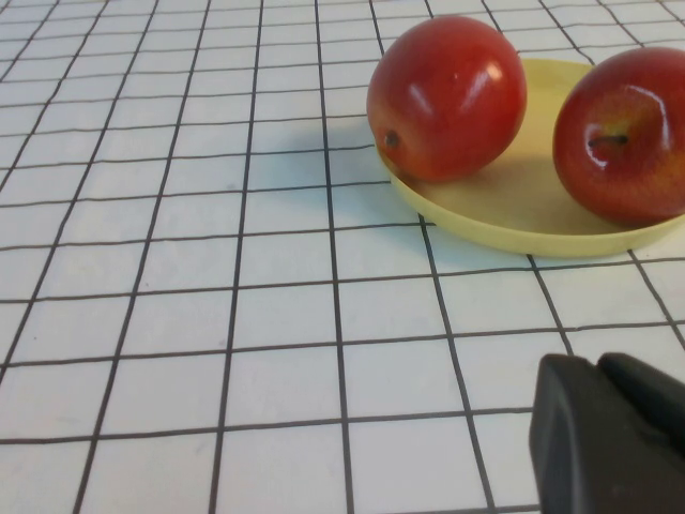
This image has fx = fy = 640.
**Question:** camera to the pale yellow plate at (514,214) distance pls
Answer in a sentence.
**Answer:** The depth is 33.7cm.

**Question:** Which of the spot at pixel (252,484) or the spot at pixel (585,444) is the shorter distance from the camera? Answer in a sentence.
**Answer:** The spot at pixel (585,444) is closer.

**Question:** Which of the spot at pixel (247,357) or the spot at pixel (131,269) is the shorter distance from the camera? Tell me briefly.
**Answer:** the spot at pixel (247,357)

